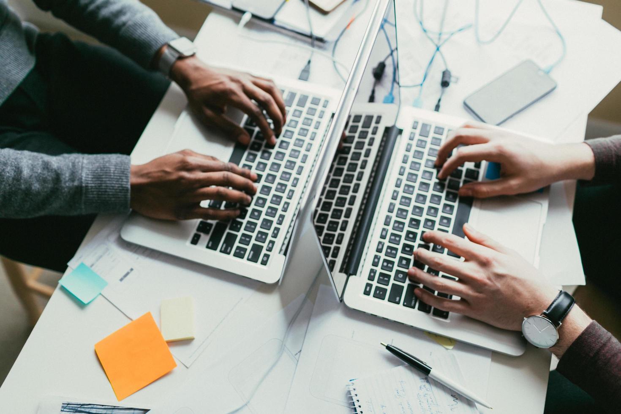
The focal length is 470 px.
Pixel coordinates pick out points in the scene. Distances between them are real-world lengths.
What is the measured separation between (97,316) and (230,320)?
240mm

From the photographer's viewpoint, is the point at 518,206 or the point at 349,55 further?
the point at 349,55

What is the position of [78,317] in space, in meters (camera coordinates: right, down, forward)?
(-0.42, 0.20, 0.84)

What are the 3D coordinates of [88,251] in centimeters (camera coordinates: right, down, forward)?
(-43, 8, 89)

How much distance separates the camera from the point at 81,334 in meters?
0.83

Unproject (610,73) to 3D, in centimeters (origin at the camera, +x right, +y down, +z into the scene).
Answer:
(68, -30, 105)

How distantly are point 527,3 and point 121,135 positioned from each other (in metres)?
1.07

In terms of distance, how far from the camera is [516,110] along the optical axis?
1.01 metres

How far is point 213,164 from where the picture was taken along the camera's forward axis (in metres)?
0.92

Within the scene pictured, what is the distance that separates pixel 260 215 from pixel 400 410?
42cm

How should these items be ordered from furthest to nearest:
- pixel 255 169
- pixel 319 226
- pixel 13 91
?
pixel 13 91, pixel 255 169, pixel 319 226

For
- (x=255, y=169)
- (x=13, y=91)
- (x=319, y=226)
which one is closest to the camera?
(x=319, y=226)

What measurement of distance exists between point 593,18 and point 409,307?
2.78ft

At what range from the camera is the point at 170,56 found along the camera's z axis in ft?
3.50

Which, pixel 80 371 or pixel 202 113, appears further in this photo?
pixel 202 113

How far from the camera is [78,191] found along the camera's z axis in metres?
0.89

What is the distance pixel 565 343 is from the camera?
787mm

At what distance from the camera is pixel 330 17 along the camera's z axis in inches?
44.3

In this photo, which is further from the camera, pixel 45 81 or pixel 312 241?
pixel 45 81

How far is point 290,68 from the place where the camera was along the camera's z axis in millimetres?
1088

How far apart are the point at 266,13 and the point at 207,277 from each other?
658 mm

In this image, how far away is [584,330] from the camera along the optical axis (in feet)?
2.58

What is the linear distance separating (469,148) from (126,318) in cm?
72
